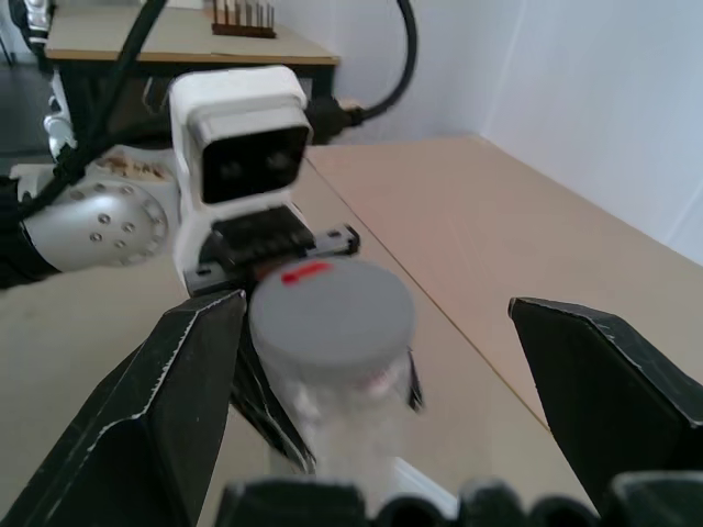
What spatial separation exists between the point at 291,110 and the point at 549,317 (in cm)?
11.2

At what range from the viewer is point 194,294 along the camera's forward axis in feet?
0.540

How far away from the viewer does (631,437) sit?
65mm

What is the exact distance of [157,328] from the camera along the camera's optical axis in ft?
0.241

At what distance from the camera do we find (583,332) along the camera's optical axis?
2.98 inches

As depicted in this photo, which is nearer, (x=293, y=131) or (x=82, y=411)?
(x=82, y=411)

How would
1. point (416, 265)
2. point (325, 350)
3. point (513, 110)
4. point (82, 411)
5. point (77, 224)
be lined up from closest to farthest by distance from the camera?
point (82, 411) → point (325, 350) → point (77, 224) → point (416, 265) → point (513, 110)

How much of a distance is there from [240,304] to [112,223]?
16.0cm

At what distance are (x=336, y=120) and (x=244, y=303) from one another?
0.103 meters

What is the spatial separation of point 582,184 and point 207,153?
747 millimetres

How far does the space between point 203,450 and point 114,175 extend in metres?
0.191

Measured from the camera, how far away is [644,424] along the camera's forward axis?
63mm

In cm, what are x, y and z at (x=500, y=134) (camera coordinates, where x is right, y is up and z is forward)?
(31.4, 26.0, 86.5)

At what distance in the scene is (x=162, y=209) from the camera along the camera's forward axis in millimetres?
236

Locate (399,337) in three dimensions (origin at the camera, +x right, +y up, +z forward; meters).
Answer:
(0.015, -0.020, 0.118)

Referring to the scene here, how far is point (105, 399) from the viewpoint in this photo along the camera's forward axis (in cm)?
6.1

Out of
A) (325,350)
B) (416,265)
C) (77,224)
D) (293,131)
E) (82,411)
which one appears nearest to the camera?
(82,411)

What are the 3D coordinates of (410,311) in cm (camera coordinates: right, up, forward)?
(1.9, -1.4, 12.6)

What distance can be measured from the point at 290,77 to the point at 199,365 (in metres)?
0.120

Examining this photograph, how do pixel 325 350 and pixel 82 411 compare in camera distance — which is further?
pixel 325 350

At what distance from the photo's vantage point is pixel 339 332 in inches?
4.72

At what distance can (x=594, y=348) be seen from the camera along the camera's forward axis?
7.3 cm

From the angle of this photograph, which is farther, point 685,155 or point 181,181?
point 685,155
